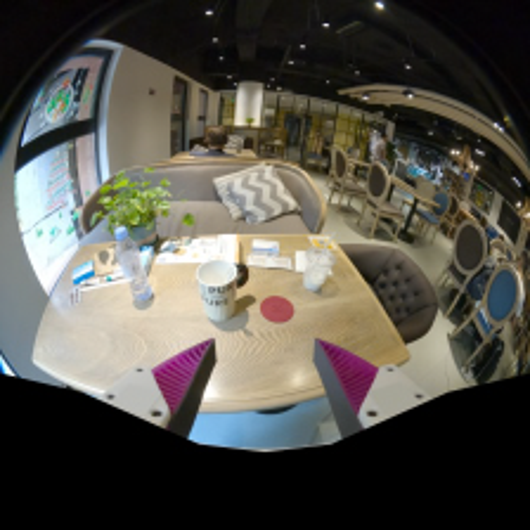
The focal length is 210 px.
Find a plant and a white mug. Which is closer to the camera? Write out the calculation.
Plant: at (133, 214), depth ≈ 54.0 cm
White mug: at (218, 294), depth ≈ 41.5 cm
Depths: 41.5 < 54.0
Closer to the camera: white mug
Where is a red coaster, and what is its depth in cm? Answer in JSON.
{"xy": [278, 308], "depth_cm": 53.5}
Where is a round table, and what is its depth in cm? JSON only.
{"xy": [143, 351], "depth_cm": 37.9}
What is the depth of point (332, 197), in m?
3.506
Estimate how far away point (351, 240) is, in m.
2.335
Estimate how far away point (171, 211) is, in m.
1.344
